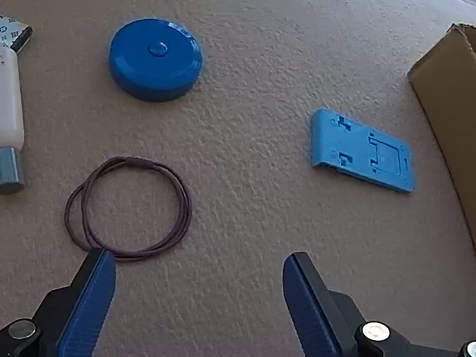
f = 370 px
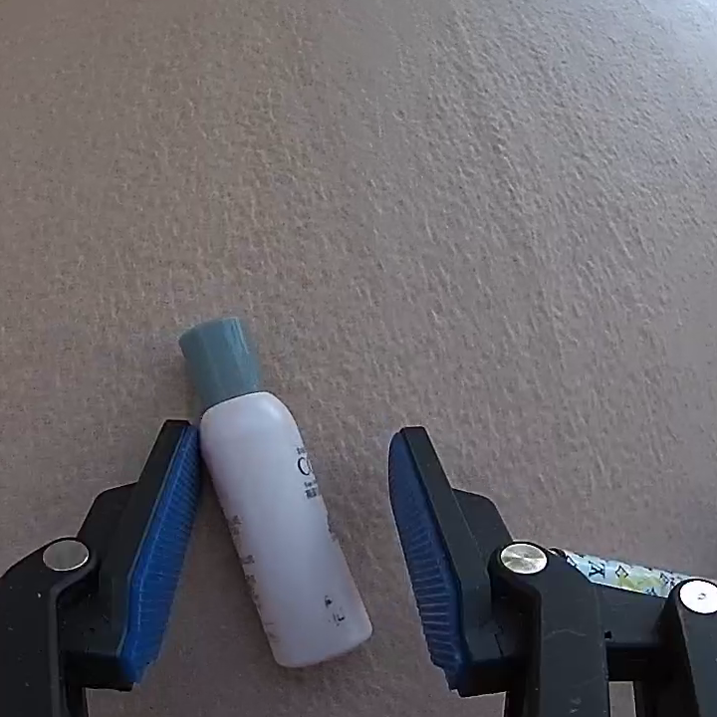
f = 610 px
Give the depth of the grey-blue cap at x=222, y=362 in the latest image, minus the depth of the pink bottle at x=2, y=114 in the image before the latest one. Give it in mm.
-26 mm

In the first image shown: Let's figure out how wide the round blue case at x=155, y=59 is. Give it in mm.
50 mm

